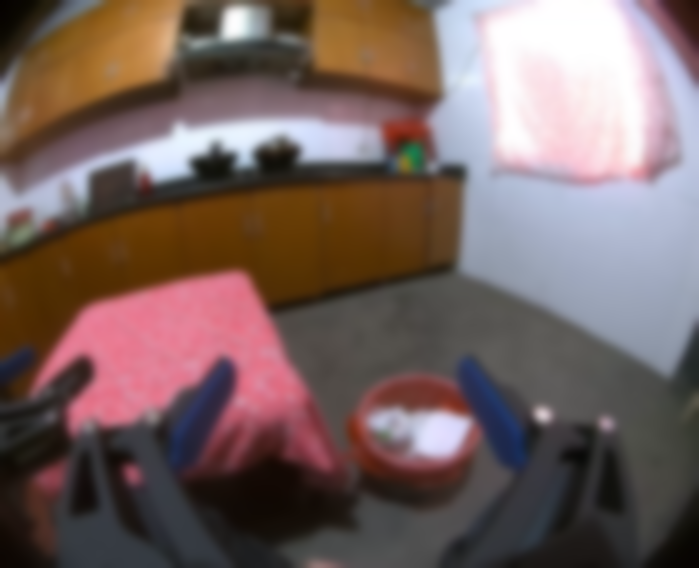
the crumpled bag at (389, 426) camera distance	0.49 m
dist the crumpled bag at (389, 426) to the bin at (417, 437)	0.07 m
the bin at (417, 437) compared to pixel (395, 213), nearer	the bin at (417, 437)
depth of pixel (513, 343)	1.14 m
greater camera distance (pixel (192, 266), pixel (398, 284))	pixel (398, 284)
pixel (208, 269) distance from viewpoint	1.26 m
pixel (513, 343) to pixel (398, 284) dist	0.92 m
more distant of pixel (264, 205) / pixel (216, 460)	pixel (264, 205)
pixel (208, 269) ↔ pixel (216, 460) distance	1.18 m
